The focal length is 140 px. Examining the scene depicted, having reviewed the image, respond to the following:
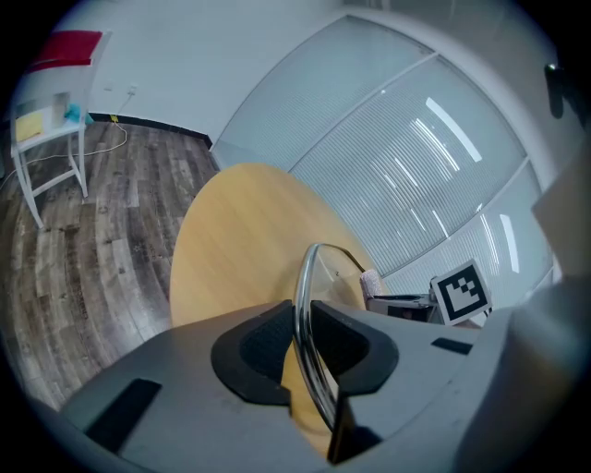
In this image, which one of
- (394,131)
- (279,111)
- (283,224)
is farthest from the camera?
(279,111)

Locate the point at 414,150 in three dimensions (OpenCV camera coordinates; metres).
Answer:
(0.744, -0.542, 0.658)

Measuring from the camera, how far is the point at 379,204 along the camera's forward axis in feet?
2.714

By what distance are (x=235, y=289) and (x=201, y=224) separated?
0.086m

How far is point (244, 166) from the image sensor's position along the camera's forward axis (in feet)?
1.023

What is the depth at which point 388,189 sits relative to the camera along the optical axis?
0.785 m

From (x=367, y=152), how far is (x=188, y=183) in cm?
141.3

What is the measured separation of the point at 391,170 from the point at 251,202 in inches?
36.25

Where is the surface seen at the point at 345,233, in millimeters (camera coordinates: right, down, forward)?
(251, -5, 715)

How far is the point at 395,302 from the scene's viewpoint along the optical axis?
17.6cm

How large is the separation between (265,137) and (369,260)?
1.328m

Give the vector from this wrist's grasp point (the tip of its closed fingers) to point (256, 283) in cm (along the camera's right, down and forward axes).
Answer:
(-5.9, 0.6, 5.1)

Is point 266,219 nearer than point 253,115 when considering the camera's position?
Yes

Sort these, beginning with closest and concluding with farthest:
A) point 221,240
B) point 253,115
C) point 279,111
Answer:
point 221,240 → point 279,111 → point 253,115

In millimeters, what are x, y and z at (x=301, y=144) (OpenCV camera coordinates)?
(24, -704, 979)

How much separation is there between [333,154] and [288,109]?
0.621m

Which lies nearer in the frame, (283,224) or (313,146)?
(283,224)

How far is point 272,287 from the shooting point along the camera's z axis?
175mm

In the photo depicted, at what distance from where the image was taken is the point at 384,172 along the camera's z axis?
77.5 cm

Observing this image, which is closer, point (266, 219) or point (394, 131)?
point (266, 219)

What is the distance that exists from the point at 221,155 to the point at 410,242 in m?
2.020

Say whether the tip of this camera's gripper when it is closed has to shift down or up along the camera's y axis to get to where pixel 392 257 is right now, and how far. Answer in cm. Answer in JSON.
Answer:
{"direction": "down", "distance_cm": 10.3}

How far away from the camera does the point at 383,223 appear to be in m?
0.832

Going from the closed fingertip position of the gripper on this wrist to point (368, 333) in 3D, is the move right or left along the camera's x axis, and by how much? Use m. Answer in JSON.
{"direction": "right", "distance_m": 0.029}

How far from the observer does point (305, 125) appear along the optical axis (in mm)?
936

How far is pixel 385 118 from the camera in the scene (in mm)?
689

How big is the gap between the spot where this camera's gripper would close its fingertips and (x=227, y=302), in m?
0.080
